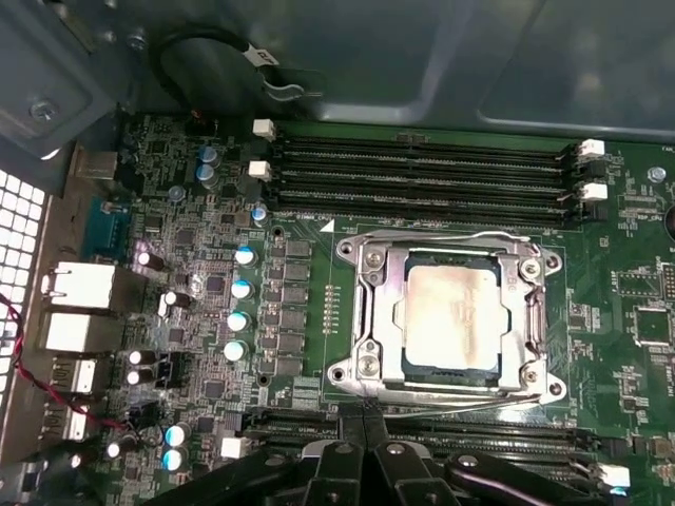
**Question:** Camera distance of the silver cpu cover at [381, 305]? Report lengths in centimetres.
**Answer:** 18.1 centimetres

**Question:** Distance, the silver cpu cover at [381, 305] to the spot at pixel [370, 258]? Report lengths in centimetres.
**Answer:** 2.1 centimetres

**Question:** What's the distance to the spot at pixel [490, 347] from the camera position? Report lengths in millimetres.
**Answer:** 176 millimetres

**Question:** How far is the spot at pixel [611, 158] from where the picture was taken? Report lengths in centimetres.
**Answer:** 20.1 centimetres

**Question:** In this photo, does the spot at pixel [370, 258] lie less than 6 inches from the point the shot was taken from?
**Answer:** no

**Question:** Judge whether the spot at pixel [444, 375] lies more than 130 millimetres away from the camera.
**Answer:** yes

